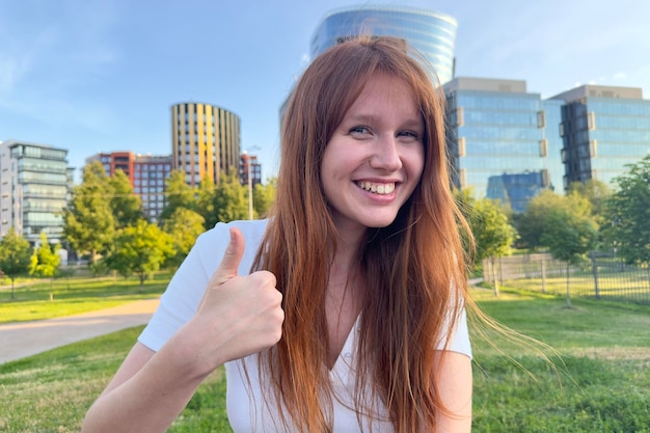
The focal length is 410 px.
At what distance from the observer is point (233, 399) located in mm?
1081

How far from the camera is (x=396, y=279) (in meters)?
1.21

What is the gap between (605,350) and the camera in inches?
167

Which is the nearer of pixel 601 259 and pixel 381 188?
pixel 381 188

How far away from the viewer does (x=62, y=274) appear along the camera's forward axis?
1791 cm

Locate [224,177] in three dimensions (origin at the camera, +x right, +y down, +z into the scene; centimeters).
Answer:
(-836, -329, 3428)

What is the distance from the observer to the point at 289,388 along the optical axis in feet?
3.41

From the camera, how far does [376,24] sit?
4.80ft

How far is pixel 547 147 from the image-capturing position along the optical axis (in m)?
48.8

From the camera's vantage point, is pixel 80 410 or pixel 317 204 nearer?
pixel 317 204

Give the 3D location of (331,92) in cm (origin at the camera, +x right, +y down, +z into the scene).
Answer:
(2, -31, 103)

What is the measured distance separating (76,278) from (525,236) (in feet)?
103

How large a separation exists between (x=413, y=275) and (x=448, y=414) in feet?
1.23

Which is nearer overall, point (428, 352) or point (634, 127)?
point (428, 352)

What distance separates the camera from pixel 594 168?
44.8m

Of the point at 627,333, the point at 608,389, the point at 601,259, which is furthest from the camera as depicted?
the point at 601,259

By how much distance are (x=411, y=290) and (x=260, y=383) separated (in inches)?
19.5

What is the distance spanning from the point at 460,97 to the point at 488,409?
1912 inches

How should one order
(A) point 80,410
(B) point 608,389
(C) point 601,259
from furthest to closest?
(C) point 601,259 > (A) point 80,410 > (B) point 608,389

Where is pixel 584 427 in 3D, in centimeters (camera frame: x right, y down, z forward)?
(166, 135, 264)

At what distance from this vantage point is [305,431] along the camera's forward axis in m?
1.02

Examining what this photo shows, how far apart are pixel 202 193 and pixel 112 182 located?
658 centimetres

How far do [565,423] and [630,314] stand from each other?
4176mm
